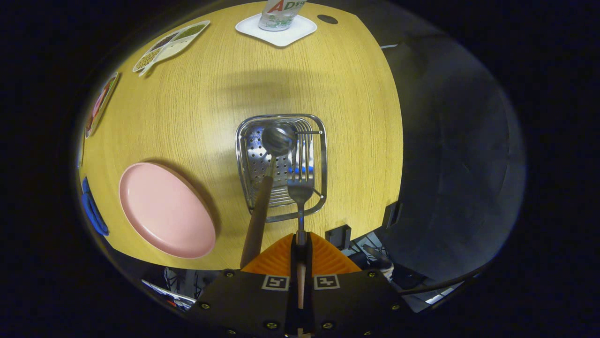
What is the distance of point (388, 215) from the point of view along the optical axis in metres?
0.344

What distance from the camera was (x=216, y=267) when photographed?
23.5cm

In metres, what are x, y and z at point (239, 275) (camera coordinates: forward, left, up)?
(0.061, 0.035, -0.062)

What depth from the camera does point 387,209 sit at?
34.3 centimetres

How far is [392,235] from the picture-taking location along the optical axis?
39.62 inches

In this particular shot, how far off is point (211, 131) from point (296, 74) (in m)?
0.164

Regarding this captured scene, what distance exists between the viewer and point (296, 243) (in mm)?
117

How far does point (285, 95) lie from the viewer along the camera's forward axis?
20.1cm

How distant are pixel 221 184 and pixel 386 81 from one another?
0.415 meters

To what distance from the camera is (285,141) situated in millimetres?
186

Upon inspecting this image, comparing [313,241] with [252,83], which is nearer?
[313,241]

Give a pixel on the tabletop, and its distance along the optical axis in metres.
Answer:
(196,103), 0.158 metres

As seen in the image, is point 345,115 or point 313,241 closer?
point 313,241

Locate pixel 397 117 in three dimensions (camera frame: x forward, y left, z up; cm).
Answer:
(28.8, -21.7, 15.5)

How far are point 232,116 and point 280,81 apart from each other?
0.093 m

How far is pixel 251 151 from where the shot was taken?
0.188m

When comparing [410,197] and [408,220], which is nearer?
[410,197]

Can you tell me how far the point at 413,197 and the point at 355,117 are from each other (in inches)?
27.40

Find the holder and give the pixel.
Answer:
[281,166]
